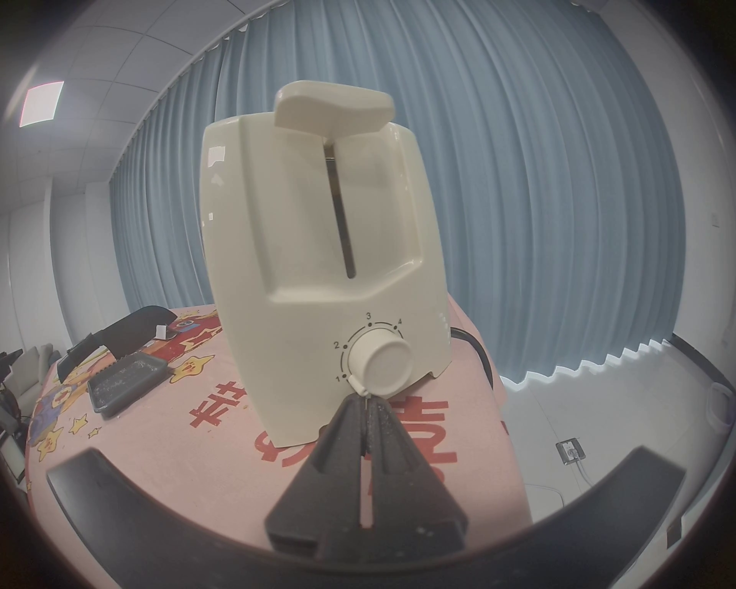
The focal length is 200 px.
Prompt: At which pixel can you see the dial, and how far away, in inches? If it isn't there, say None.
Response: x=380, y=364, 3.2 inches

Prompt: Tell me the distance between the camera and point x=234, y=220. Answer in inches. Digits only.
Response: 2.4

